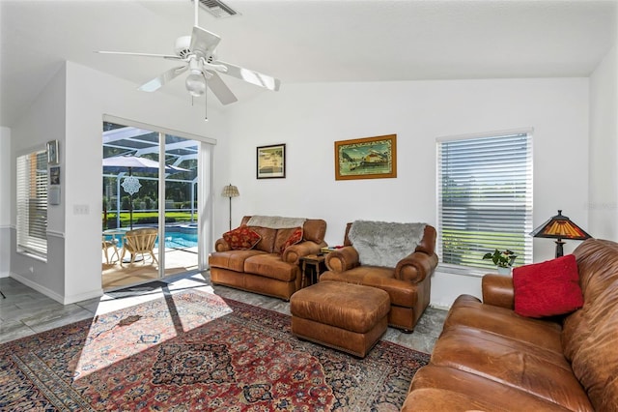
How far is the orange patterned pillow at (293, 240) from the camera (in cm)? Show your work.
Opposite edges: (300, 227), (281, 253)
Actual span ≈ 45.0 cm
Apparent span = √((300 − 281)² + (253 − 227)²) = 32 px
Focal length ≈ 290 px
Depth = focal length × actual span / apparent span = 290 × 45.0 / 32 = 407.8 cm
